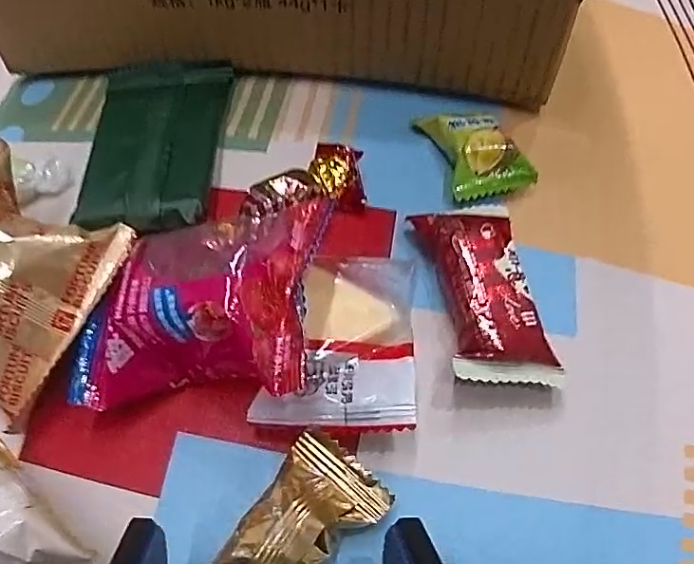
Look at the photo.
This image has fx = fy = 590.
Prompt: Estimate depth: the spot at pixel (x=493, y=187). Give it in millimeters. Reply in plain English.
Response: The camera is 187 millimetres from the spot at pixel (x=493, y=187).

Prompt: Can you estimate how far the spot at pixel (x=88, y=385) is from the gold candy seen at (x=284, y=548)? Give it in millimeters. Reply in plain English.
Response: Somewhere around 66 millimetres.

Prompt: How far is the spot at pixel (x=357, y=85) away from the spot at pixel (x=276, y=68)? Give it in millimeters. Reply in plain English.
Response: About 31 millimetres.

